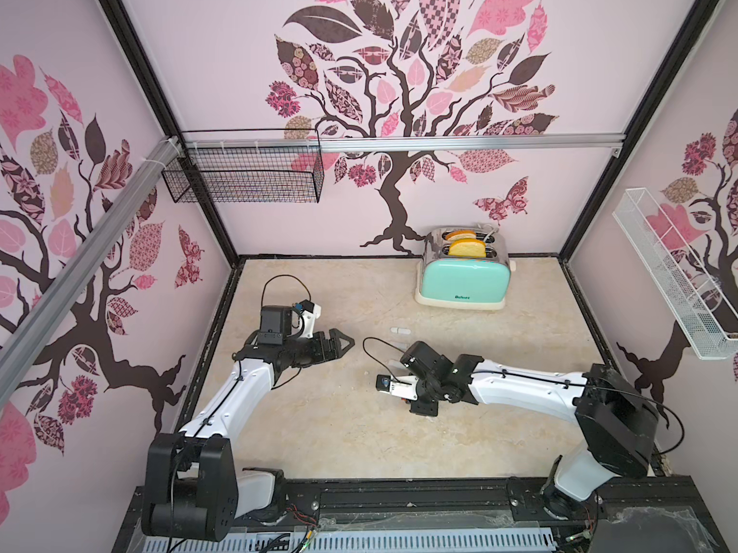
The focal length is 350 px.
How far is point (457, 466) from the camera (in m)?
0.808
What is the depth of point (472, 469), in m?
0.808
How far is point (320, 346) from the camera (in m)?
0.753
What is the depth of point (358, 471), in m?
0.806
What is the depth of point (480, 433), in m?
0.853
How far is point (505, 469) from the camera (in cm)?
80.6
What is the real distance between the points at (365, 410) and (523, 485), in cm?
39.5
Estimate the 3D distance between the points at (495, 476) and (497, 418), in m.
0.133
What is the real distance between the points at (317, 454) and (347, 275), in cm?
56.7
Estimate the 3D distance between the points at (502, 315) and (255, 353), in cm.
74.7
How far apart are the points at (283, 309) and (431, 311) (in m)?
0.523
